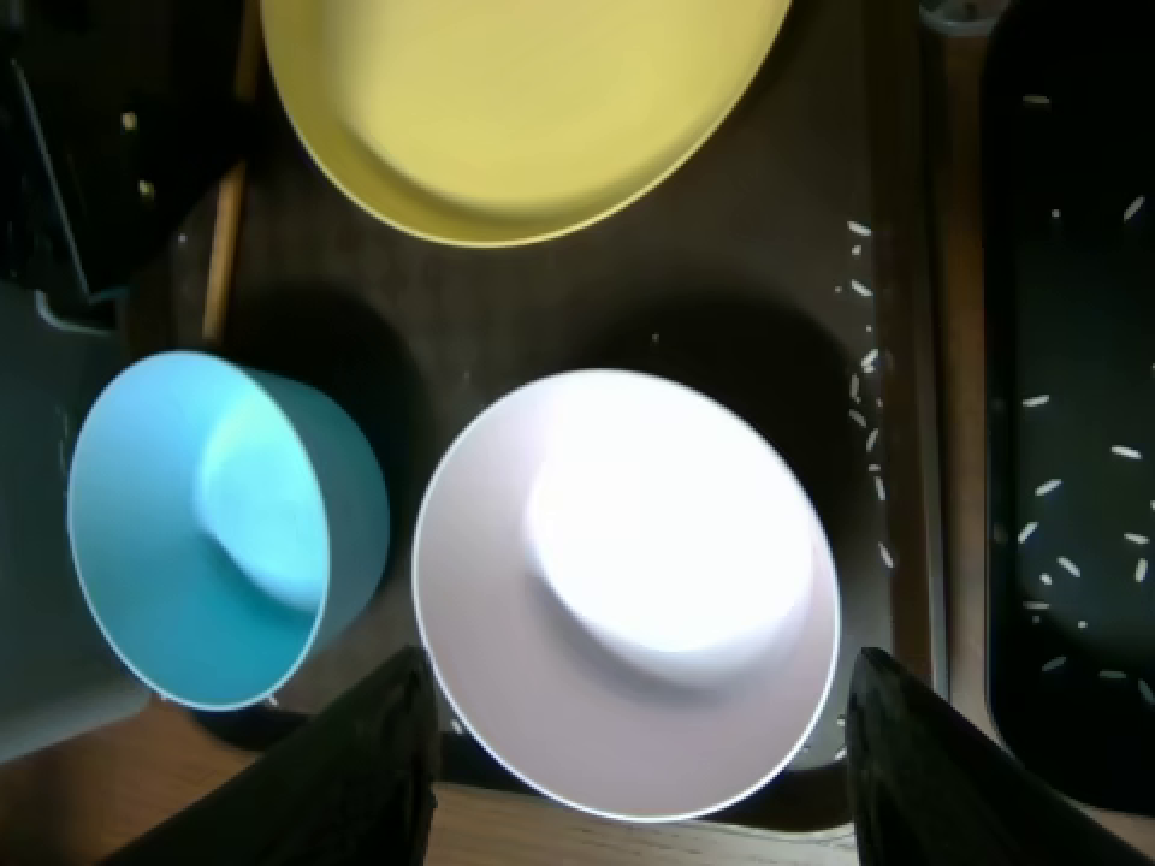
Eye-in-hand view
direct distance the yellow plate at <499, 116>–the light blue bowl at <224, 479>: 18 cm
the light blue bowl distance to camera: 31 cm
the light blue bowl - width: 12 cm
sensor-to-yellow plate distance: 25 cm
